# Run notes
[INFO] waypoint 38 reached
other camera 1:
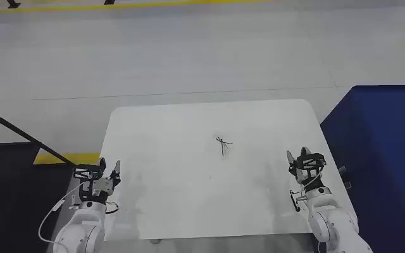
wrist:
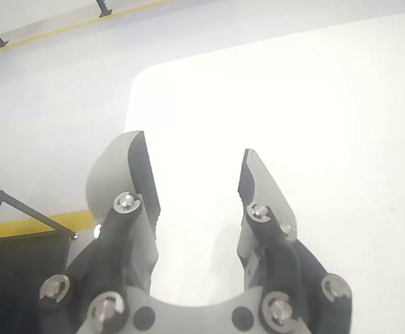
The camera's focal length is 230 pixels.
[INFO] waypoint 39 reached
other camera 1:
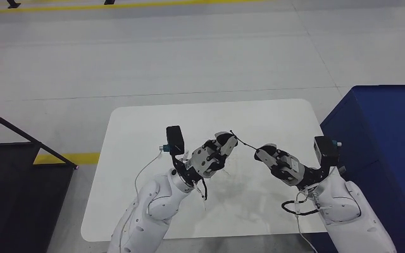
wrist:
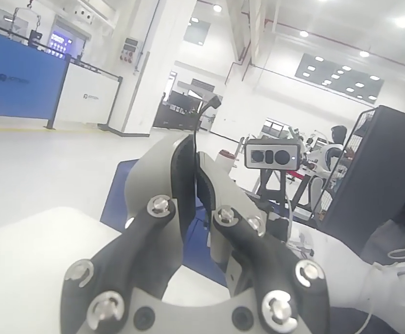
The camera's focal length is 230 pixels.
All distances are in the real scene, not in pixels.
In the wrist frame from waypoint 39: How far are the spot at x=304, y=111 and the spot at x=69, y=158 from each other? The straight-line distance between the spot at x=304, y=111 and the spot at x=69, y=158 is 21.8 feet.
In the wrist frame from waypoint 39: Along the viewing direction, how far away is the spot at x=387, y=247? From the lens, the spot at x=387, y=247 is about 1.8 feet away.
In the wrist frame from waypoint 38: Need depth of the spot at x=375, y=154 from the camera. Along the camera's viewing axis, the spot at x=375, y=154 is 0.9 feet out.
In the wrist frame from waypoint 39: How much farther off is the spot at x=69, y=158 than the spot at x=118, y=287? From the camera, the spot at x=69, y=158 is more distant than the spot at x=118, y=287 by 8.7 feet.
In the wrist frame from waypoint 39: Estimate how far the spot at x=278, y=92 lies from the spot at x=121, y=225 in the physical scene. The spot at x=278, y=92 lies at a distance from the spot at x=121, y=225 of about 24.4 feet.
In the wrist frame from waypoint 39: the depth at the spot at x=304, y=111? The range from the camera to the spot at x=304, y=111 is 23.4 feet.
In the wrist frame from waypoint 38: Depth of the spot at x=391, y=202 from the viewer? Seen from the camera, the spot at x=391, y=202 lies at a depth of 0.8 feet.
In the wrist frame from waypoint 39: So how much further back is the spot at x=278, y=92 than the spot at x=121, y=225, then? The range offset of the spot at x=278, y=92 beyond the spot at x=121, y=225 is 21.2 feet.
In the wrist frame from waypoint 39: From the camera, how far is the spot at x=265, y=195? From the lens, the spot at x=265, y=195 is about 1.0 feet away.
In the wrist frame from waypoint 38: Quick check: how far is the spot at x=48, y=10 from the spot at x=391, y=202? As the crow flies, the spot at x=48, y=10 to the spot at x=391, y=202 is 11.5 feet.
